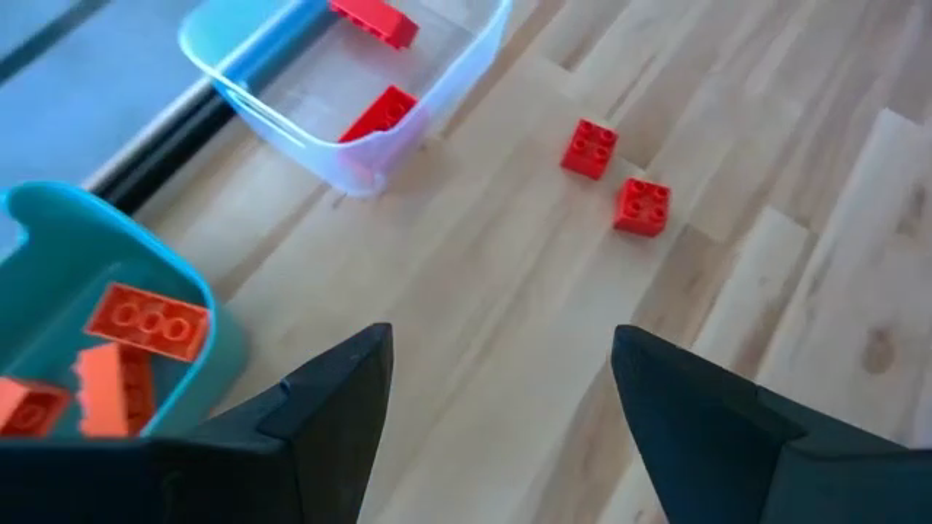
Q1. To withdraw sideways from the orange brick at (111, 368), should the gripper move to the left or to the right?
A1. Right.

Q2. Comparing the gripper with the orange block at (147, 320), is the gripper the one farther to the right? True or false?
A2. True.

